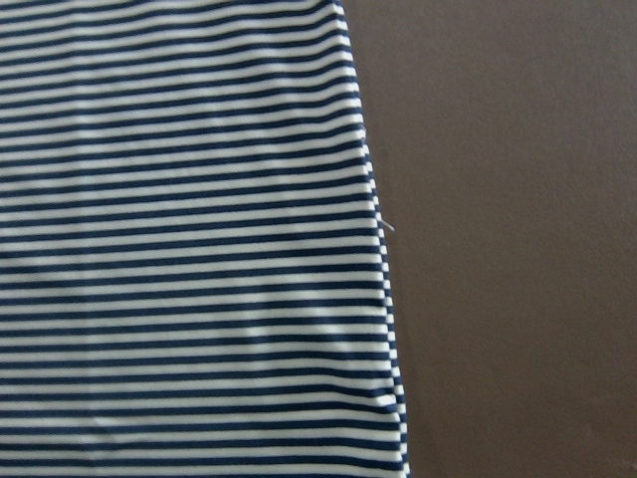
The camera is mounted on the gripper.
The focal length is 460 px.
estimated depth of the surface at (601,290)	16.6 cm.
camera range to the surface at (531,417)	16.3 cm.
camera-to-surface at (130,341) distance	18.1 cm.
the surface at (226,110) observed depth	18.6 cm.
